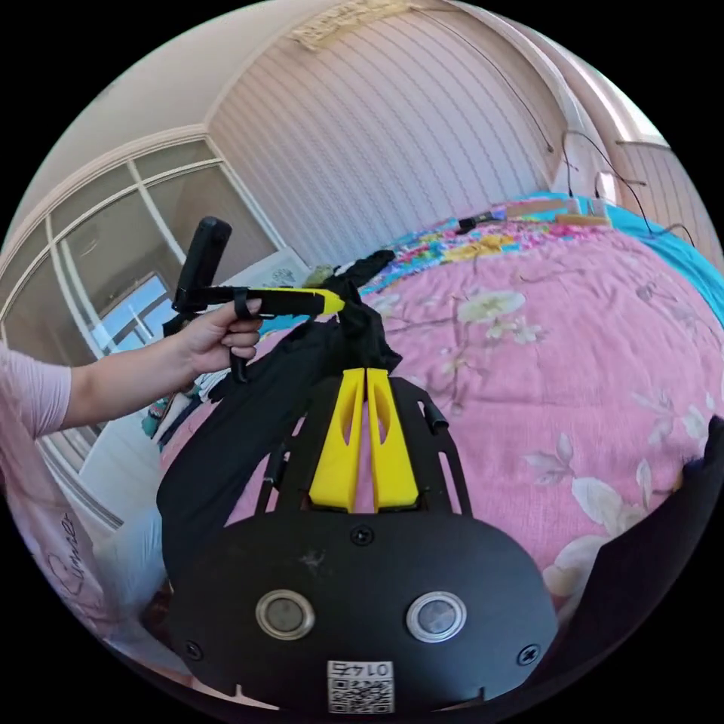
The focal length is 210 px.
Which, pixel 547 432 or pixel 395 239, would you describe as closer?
pixel 547 432

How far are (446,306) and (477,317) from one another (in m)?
0.075

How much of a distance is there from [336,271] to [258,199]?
4.818 ft

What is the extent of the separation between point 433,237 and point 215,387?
127.3 centimetres

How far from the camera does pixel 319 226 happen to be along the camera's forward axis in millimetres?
1739

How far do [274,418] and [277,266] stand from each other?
2.010 meters

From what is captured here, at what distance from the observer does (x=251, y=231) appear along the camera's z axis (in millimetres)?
1833

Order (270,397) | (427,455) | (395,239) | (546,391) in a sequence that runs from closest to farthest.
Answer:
(427,455), (546,391), (270,397), (395,239)

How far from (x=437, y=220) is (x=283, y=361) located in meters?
1.565

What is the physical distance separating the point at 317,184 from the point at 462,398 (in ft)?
6.903

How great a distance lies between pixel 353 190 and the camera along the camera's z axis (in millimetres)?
1372

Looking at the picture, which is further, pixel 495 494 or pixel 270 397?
pixel 270 397

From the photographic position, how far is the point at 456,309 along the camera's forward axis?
1.025ft

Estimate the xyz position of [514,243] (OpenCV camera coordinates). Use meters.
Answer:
(0.401, -0.333, 0.418)

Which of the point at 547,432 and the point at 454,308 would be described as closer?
the point at 547,432

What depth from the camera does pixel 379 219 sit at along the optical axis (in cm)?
150.3

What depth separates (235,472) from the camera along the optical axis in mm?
278

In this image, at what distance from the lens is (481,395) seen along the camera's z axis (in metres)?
0.186

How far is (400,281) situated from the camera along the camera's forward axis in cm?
60.0

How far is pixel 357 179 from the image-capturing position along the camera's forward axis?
1.286m

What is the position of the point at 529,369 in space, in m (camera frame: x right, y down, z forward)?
(0.163, 0.000, 0.171)

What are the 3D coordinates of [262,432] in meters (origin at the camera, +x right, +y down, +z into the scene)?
(-0.180, 0.112, 0.342)

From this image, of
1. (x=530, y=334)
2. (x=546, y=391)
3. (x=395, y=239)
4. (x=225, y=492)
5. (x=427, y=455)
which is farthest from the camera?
(x=395, y=239)
